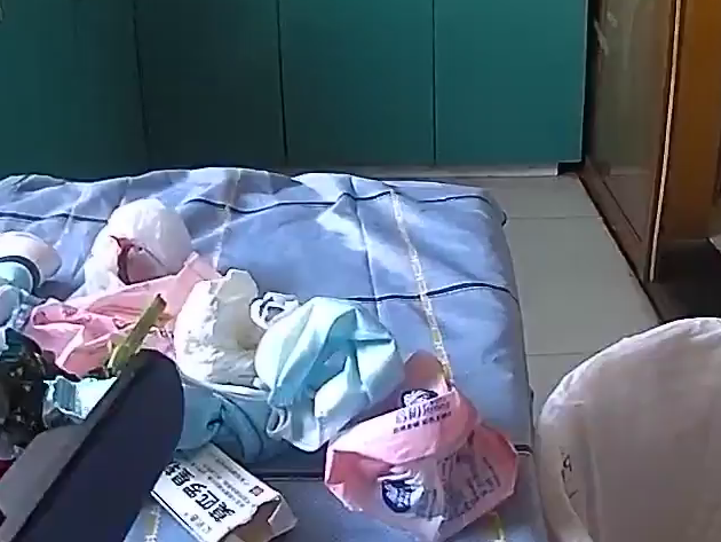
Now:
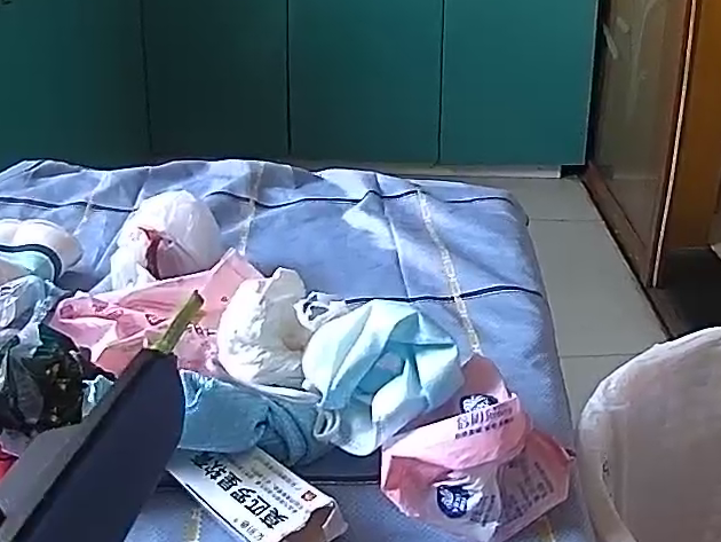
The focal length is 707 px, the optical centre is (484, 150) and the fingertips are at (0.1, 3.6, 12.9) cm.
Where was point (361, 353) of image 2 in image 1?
[303, 349]
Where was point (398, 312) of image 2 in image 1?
[338, 309]
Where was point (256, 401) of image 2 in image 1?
[209, 399]
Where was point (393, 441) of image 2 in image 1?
[336, 436]
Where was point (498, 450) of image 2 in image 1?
[436, 444]
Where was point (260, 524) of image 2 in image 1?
[208, 517]
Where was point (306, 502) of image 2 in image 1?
[253, 496]
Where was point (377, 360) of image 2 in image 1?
[320, 356]
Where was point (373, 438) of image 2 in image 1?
[319, 433]
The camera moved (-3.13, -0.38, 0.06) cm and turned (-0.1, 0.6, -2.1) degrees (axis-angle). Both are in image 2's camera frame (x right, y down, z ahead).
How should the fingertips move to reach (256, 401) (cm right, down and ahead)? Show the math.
Same point in image 1: (209, 399)
Lens distortion: too large to triangulate
Depth ≈ 28.9 cm
Right of the camera ≈ -10.1 cm
Down from the camera ≈ 11.2 cm
From the fingertips = (right, down, depth) − fingertips = (-10.1, 11.2, 28.9) − (0.1, 3.6, 12.9) = (-10.2, 7.6, 16.0) cm
Is that point where the fingertips would close? no
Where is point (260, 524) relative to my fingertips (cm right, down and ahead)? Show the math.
Same point in image 1: (208, 517)
Lens distortion: too large to triangulate
Depth ≈ 24.5 cm
Right of the camera ≈ -9.0 cm
Down from the camera ≈ 15.0 cm
From the fingertips = (right, down, depth) − fingertips = (-9.0, 15.0, 24.5) − (0.1, 3.6, 12.9) = (-9.1, 11.4, 11.6) cm
Is that point where the fingertips would close? no
